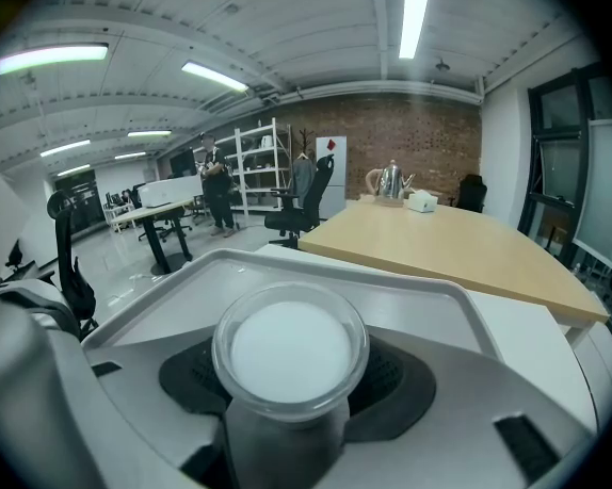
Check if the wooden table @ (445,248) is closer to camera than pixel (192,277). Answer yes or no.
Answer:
no
